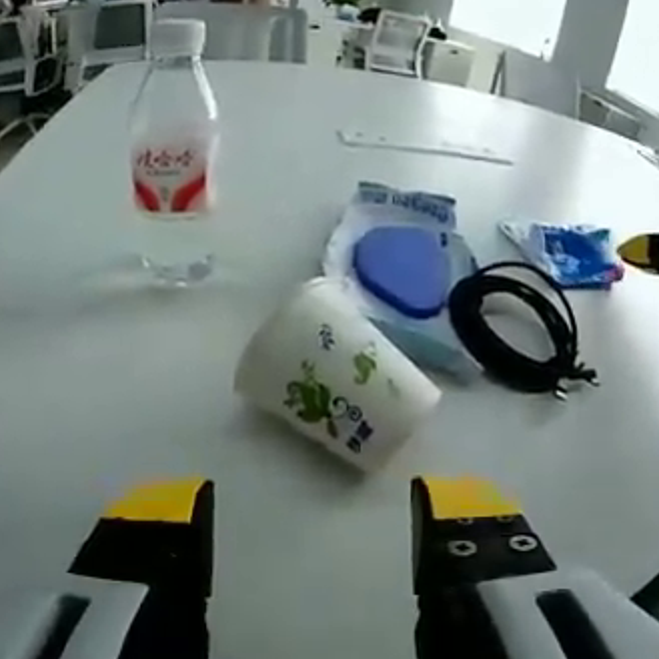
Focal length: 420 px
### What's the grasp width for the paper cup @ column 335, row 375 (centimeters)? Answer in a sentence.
The true width of the paper cup @ column 335, row 375 is 8.0 centimeters.

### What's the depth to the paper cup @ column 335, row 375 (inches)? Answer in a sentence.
The z-distance from the camera to the paper cup @ column 335, row 375 is 7.0 inches.

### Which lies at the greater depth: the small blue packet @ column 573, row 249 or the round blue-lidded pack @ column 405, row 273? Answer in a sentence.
Depth comparison of the small blue packet @ column 573, row 249 and the round blue-lidded pack @ column 405, row 273: the farther is the small blue packet.

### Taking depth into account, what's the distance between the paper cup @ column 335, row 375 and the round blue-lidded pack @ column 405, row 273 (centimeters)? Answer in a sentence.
The segment joining the paper cup @ column 335, row 375 and the round blue-lidded pack @ column 405, row 273 has a length of 15.0 centimeters.

